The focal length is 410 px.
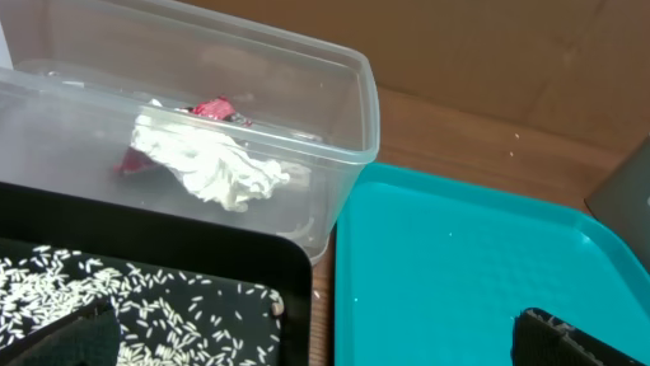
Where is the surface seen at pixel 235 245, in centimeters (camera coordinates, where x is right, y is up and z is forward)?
(-5.8, -4.1, 26.6)

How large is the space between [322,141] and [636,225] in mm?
341

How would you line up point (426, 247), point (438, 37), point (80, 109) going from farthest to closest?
point (438, 37) > point (426, 247) > point (80, 109)

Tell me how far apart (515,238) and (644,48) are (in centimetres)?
36.9

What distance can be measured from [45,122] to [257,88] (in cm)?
20.1

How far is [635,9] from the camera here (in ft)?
1.727

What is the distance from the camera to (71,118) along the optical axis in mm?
242

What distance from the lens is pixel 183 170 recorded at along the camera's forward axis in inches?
10.50

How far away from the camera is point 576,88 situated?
1.950ft

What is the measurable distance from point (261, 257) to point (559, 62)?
0.522m

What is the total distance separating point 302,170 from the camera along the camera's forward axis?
0.850 feet

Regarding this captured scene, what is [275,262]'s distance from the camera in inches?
10.72

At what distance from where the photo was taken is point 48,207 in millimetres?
249

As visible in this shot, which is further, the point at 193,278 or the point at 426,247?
the point at 426,247

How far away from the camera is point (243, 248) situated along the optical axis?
26.7cm

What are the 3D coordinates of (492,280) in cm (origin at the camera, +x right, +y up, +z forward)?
(14.1, -8.2, 35.0)

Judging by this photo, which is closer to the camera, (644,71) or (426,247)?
(426,247)

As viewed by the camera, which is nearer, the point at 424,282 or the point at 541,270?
the point at 424,282

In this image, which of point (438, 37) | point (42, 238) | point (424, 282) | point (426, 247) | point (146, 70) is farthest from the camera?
point (438, 37)

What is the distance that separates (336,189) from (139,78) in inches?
10.34

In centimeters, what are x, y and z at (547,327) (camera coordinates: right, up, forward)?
(4.5, -2.9, 8.4)

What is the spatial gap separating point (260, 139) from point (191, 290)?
0.109m

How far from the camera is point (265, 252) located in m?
0.268
